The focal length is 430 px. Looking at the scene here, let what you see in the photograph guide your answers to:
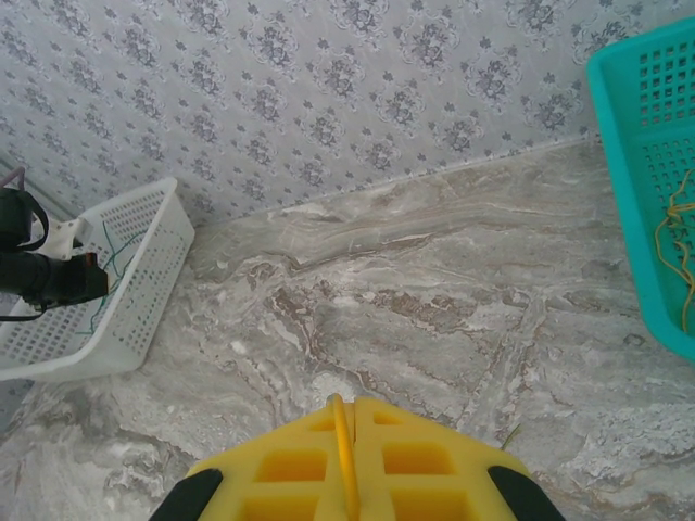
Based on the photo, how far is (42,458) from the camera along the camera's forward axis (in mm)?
587

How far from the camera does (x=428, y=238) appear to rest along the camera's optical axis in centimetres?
52.3

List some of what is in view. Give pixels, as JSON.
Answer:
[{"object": "yellow cable", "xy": [343, 456]}]

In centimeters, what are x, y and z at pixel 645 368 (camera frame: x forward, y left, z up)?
(33.4, -23.6, -8.6)

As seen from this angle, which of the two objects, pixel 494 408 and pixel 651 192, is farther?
pixel 651 192

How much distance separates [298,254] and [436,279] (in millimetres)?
222

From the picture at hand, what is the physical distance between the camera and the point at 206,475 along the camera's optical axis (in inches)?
2.45

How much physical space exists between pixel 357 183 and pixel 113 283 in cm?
49.8

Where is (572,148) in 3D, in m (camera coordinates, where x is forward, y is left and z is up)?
(0.508, -0.270, 0.136)

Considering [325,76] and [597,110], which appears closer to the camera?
[597,110]

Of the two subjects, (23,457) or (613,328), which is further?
(23,457)

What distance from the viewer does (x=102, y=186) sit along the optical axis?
2.561ft

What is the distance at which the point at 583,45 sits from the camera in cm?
44.8

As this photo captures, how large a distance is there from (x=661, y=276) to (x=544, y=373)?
0.134 metres

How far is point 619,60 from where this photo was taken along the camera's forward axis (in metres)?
0.423

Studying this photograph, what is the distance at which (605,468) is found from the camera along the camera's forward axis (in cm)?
30.7

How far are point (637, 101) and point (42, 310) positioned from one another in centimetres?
80.2

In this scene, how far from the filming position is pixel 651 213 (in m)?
0.408
